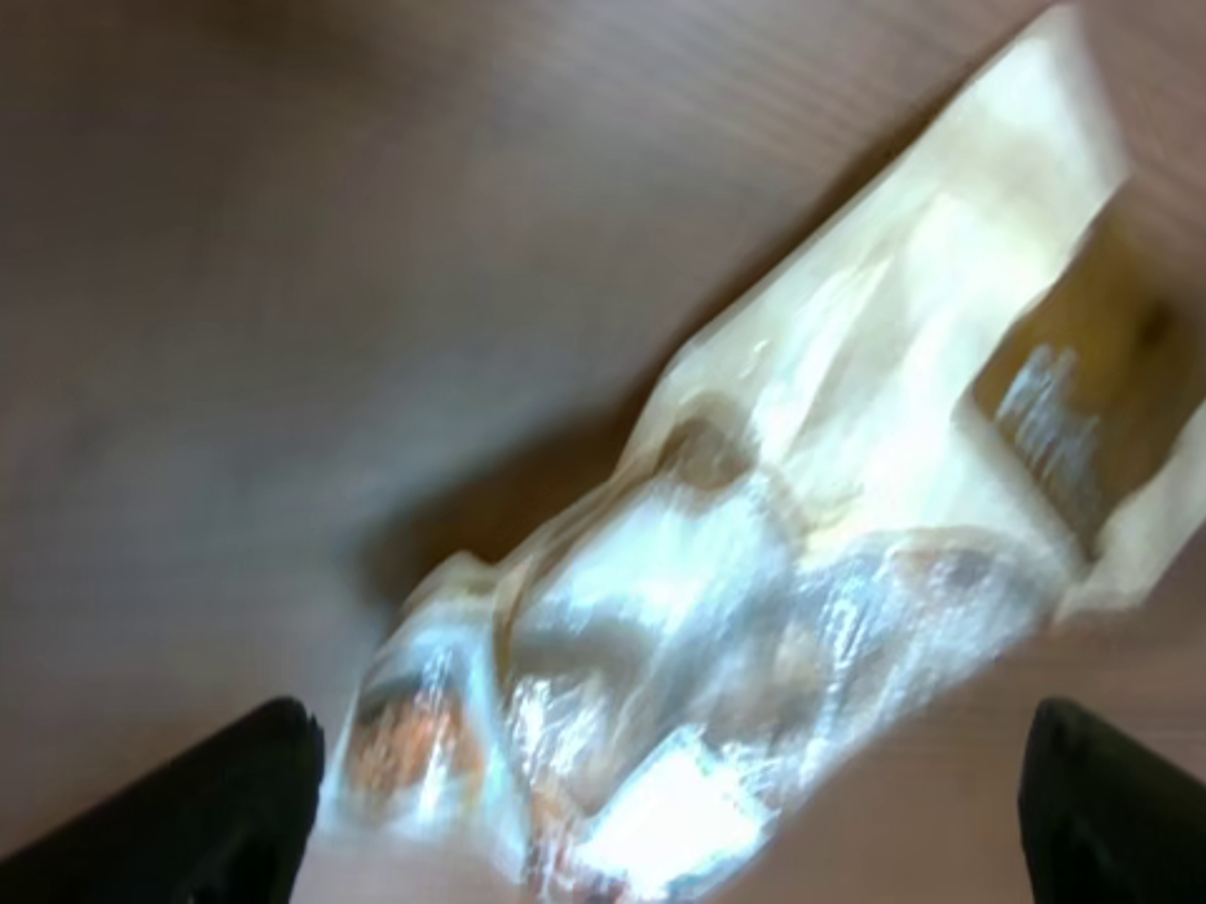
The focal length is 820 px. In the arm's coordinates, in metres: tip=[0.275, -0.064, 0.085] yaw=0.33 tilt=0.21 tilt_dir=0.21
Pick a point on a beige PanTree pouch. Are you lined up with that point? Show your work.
Beige PanTree pouch: pixel (930, 468)
Where the gripper would land: (561, 407)
Gap right in the image ≈ 0.077 m
Gap up in the image ≈ -0.009 m
Image right, in the arm's axes = (cos(yaw), sin(yaw)) = (cos(0.33), sin(0.33)) = (0.946, 0.324)
Image up, in the arm's axes = (-sin(yaw), cos(yaw)) = (-0.324, 0.946)
Move = gap right × image right + gap up × image up = 0.077 × (0.946, 0.324) + (-0.009) × (-0.324, 0.946) = (0.076, 0.016) m
Goal = tip + move = (0.275, -0.064) + (0.076, 0.016) = (0.351, -0.048) m
Distance to move = √(0.076² + 0.016²) = 0.078 m
Lined up (within 0.02 m)? 0.078 ≥ 0.02, so no
